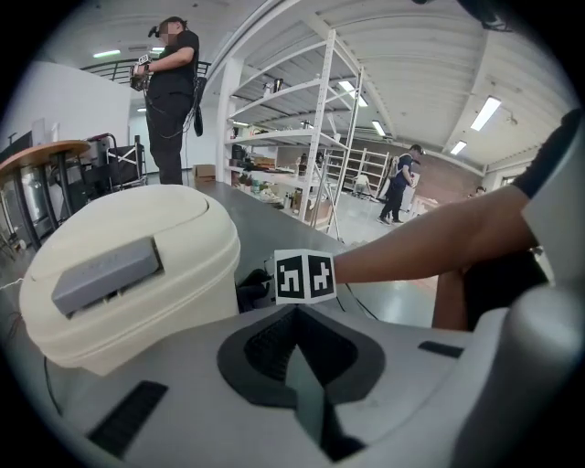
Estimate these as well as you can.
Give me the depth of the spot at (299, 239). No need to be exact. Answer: Roughly 0.90 meters
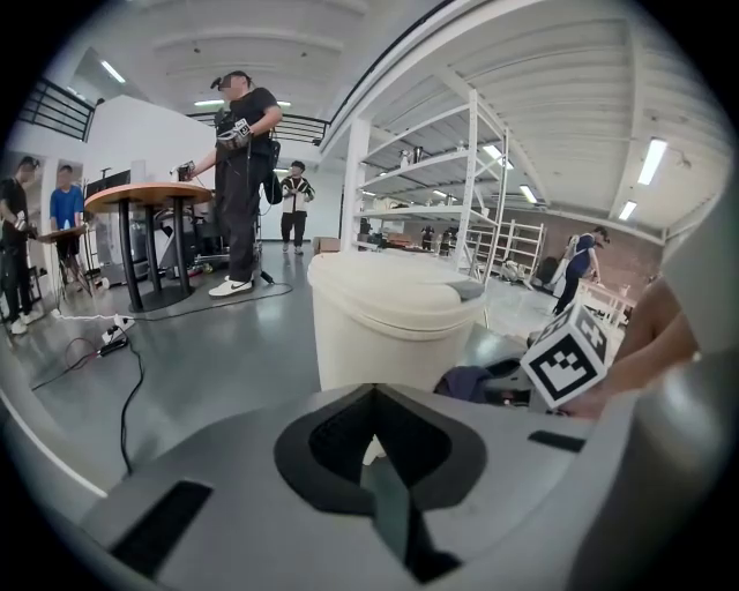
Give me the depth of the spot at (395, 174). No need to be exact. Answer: Roughly 1.61 meters
